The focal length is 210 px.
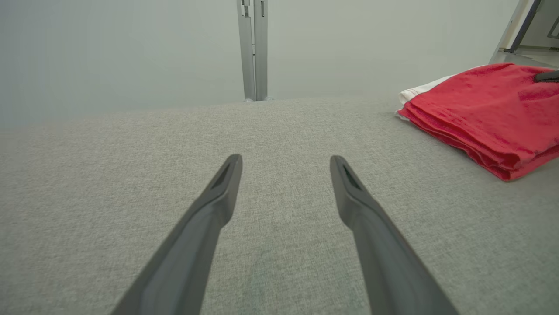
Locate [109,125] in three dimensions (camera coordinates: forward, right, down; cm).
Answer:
(28.6, -23.2, -3.4)

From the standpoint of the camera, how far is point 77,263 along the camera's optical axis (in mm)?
134

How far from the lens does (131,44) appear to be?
20.64 inches

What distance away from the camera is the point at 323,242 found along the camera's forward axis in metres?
0.151

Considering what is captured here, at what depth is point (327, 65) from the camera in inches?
27.08

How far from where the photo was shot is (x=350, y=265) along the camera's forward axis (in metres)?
0.139

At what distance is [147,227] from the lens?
0.156 m

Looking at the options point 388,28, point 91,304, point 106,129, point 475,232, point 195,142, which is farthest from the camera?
point 388,28

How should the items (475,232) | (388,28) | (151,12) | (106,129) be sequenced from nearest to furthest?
(475,232) → (106,129) → (151,12) → (388,28)

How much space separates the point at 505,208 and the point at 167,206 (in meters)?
0.292

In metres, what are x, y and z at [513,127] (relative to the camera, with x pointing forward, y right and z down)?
(0.210, 0.245, -0.023)

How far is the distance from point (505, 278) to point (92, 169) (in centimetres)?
35.4

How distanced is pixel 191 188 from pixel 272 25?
1.795ft

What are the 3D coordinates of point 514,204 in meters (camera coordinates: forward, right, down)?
(0.182, 0.214, 0.050)

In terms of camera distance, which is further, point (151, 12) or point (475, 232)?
point (151, 12)

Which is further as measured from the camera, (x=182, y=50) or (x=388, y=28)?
(x=388, y=28)

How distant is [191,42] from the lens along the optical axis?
557mm

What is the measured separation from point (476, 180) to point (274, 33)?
56.9 centimetres

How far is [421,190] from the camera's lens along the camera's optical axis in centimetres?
19.2

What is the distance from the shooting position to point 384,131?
273mm

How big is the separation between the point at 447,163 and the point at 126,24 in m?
0.691

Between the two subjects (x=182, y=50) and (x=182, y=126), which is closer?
(x=182, y=126)

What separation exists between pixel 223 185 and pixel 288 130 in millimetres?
193
